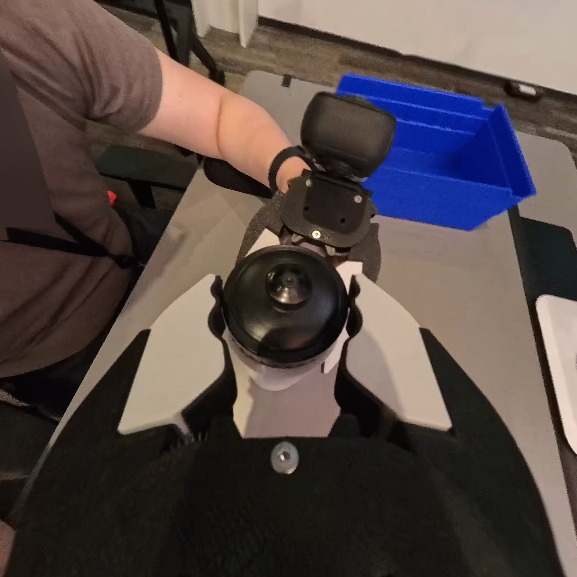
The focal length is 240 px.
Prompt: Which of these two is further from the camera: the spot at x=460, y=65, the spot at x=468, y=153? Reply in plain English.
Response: Comparing the spot at x=468, y=153 and the spot at x=460, y=65, the more distant object is the spot at x=460, y=65.

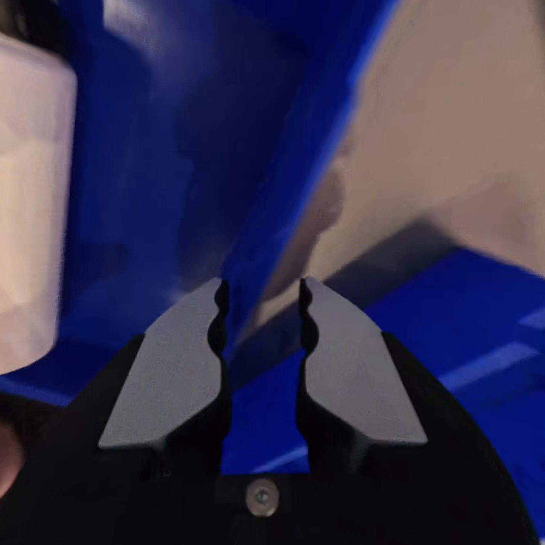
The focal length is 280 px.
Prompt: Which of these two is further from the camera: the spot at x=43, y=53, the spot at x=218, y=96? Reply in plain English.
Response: Comparing the spot at x=218, y=96 and the spot at x=43, y=53, the more distant object is the spot at x=218, y=96.

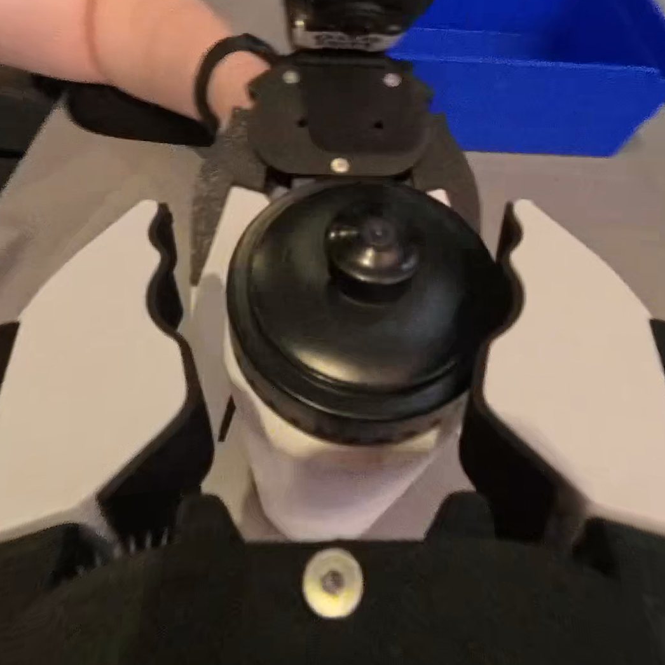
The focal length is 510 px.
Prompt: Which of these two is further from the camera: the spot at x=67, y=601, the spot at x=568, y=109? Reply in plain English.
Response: Comparing the spot at x=568, y=109 and the spot at x=67, y=601, the more distant object is the spot at x=568, y=109.

